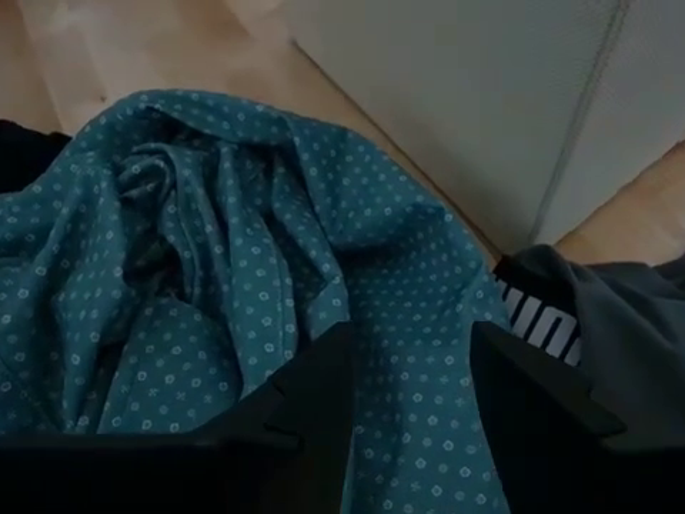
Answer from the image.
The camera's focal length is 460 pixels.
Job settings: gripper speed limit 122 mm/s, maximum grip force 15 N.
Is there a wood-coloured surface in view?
Yes, a light brown wooden surface is visible.
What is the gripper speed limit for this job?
122 mm/s
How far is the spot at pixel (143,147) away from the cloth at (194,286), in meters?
0.080 metres.
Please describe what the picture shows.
A crumpled teal fabric with a small white pattern lies on a wooden surface between dark gripper jaws, with a dark grey garment on the right and a pale box-like object behind.
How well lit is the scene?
Dim, rather dark
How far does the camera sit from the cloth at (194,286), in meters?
0.215 metres.
